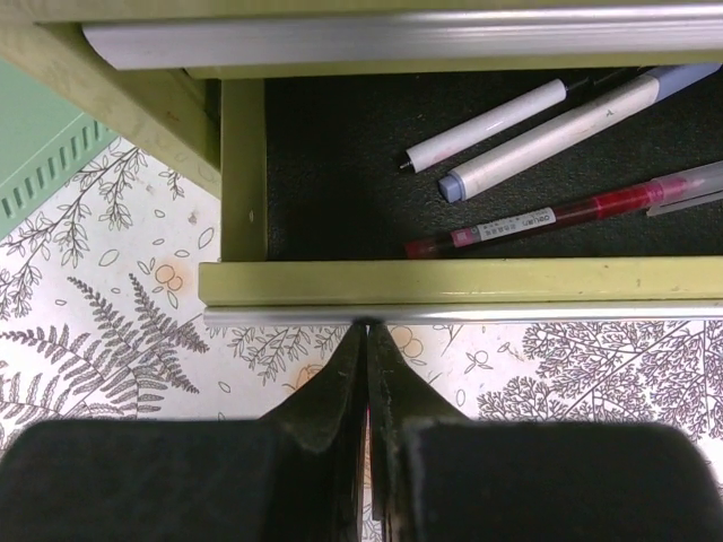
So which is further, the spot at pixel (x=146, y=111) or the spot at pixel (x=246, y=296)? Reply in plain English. It would be the spot at pixel (x=246, y=296).
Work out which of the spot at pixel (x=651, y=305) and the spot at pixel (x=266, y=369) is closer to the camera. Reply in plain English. The spot at pixel (x=651, y=305) is closer.
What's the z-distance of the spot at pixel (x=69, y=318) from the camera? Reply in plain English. The camera is 221 millimetres from the spot at pixel (x=69, y=318).
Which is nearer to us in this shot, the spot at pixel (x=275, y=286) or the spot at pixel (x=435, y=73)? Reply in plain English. It looks like the spot at pixel (x=275, y=286) is nearer.
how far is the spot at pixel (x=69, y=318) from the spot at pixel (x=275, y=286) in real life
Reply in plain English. Looks like 137 millimetres.
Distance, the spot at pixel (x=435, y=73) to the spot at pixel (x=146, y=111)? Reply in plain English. 124 millimetres or so.
